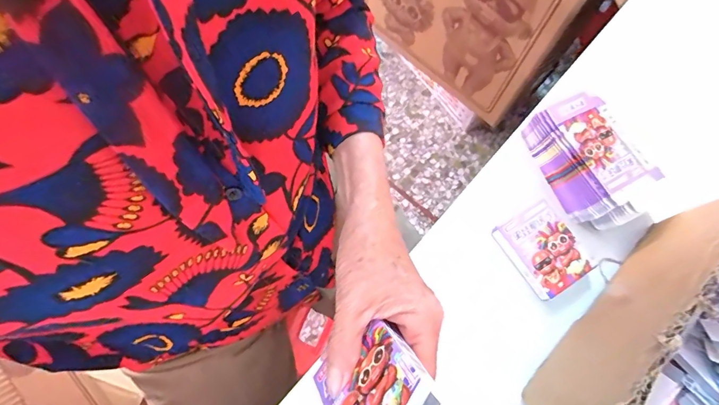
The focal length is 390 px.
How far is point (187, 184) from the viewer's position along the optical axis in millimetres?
237

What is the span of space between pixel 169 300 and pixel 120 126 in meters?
0.132

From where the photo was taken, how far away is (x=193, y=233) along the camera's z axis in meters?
0.257

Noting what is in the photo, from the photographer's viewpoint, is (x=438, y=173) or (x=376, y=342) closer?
(x=376, y=342)

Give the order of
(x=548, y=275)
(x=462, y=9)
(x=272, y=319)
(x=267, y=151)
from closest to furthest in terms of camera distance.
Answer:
(x=267, y=151) → (x=548, y=275) → (x=272, y=319) → (x=462, y=9)

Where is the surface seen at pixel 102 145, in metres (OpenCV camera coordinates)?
(-0.126, -0.028, 0.193)

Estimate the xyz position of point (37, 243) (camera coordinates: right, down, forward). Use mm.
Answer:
(-157, 20, 192)

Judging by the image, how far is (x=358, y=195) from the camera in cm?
27.8

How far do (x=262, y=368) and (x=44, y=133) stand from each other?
0.413 metres

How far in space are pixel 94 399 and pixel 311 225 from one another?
0.594m

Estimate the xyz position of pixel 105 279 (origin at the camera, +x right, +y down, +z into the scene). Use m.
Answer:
(-0.143, 0.044, 0.222)

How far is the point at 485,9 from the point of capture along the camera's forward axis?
0.790 meters

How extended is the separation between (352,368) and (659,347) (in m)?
0.199

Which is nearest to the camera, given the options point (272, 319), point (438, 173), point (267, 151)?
point (267, 151)

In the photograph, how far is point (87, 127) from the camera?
0.186 meters

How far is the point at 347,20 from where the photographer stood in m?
0.321

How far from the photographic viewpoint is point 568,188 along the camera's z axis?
1.427 feet

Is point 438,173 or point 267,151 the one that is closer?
point 267,151

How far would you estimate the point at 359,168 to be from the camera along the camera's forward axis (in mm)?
292

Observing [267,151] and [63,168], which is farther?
[267,151]

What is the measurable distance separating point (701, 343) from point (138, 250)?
1.417ft

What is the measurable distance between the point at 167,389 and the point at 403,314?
0.361 metres

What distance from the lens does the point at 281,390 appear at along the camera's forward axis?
20.60 inches
